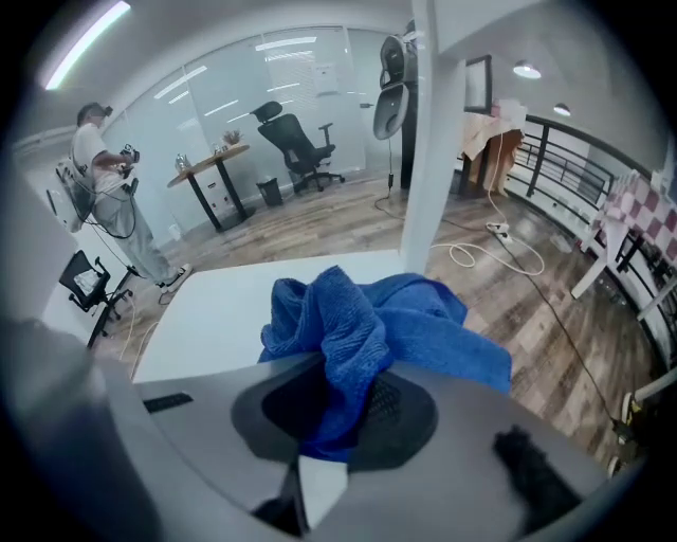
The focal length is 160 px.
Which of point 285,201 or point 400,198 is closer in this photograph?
point 400,198

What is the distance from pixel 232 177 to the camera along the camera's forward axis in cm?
187.4

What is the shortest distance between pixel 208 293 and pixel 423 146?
1.071 ft

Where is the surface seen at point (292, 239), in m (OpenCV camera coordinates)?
(-0.352, -0.241, 1.112)

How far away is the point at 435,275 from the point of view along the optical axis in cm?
69.3

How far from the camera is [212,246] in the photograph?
4.417ft

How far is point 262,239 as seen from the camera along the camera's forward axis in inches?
47.33

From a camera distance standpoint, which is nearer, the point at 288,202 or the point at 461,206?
the point at 461,206

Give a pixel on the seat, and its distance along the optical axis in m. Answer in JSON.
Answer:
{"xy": [298, 142], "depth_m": 1.358}

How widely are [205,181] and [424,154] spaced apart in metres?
2.738

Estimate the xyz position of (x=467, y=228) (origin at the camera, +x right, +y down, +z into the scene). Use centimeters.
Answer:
(86.9, -31.0, 91.0)

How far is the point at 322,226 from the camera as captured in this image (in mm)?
1182

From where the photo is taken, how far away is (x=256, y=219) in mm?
1564

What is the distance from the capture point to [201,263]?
115.9 cm

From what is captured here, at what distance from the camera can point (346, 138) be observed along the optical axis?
2010 mm

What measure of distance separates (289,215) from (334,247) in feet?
2.579

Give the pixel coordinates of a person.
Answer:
(101,179)

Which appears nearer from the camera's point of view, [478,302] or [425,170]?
[425,170]

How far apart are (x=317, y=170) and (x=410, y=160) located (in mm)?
1402

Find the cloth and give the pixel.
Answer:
(370, 328)
